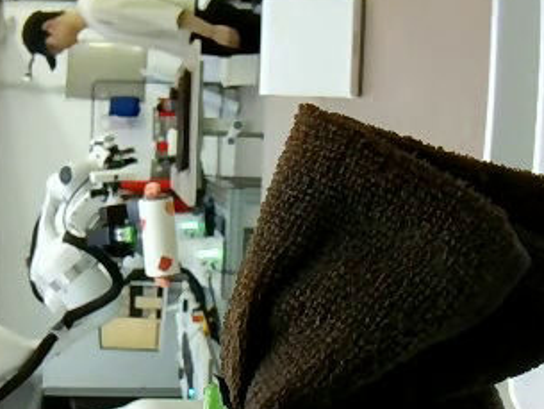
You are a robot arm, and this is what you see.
Input: Depth-wise, which is further back, the point at (461, 120) or the point at (239, 325)?
Output: The point at (461, 120)
Input: How far away from the viewer does the point at (420, 118) sit?
Output: Around 0.52 metres
Input: Can you tell me which is farther away, the point at (229, 190) or the point at (47, 97)?
Output: The point at (47, 97)
Input: Give an estimate of the distance between the point at (229, 190) and the point at (47, 97).
Output: Around 3.62 metres
Input: Tell me how far into the scene the point at (24, 161) sits, measured from the camera.
Output: Around 5.48 metres
Input: Estimate depth: the point at (81, 66).
Output: Around 5.44 metres
Input: Kindly provide the distance between the point at (461, 120) and the point at (239, 325).
Output: Around 0.36 metres
